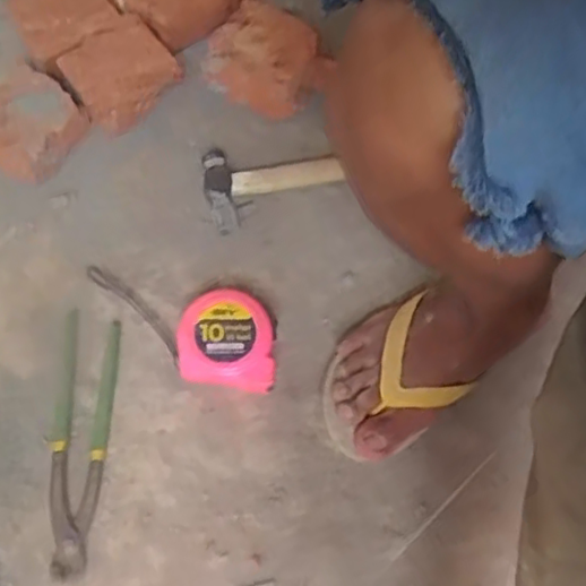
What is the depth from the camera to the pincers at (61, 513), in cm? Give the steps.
Edge pixels: (110, 323), (78, 573)
Actual size parallel to the image plane ≈ 21.8 cm
Size in the image = sqrt((110 - 78)^2 + (573 - 323)^2) = 252 px
Focal length ≈ 740 px
Depth = focal length * actual size / size in the image = 740 * 21.8 / 252 = 64.0 cm
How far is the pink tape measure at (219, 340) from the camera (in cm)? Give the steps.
Edge pixels: (225, 287), (225, 386)
Actual size parallel to the image plane ≈ 9.0 cm
Size in the image = 386 - 287 = 99 px
Depth = focal length * actual size / size in the image = 740 * 9.0 / 99 = 67.3 cm
